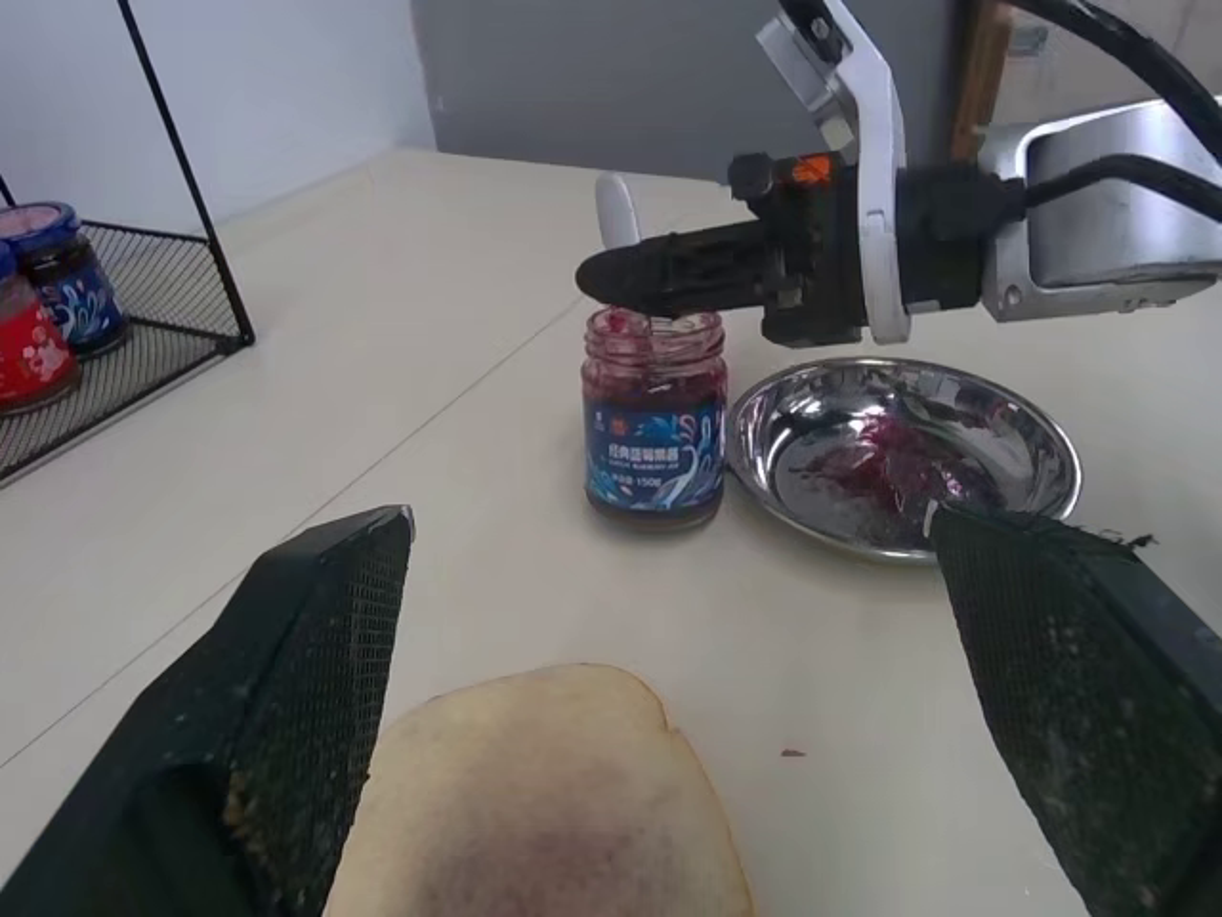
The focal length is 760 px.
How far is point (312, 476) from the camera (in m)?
0.359
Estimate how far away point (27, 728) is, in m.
0.252
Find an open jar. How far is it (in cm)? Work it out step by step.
Location: (655, 415)
Edge pixels: (653, 318), (653, 528)
Apparent span = 528 - 318 = 210 px
Physical span: about 8.2 cm
Depth = focal length * physical span / apparent span = 760 * 8.2 / 210 = 29.7 cm
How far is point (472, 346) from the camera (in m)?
0.454
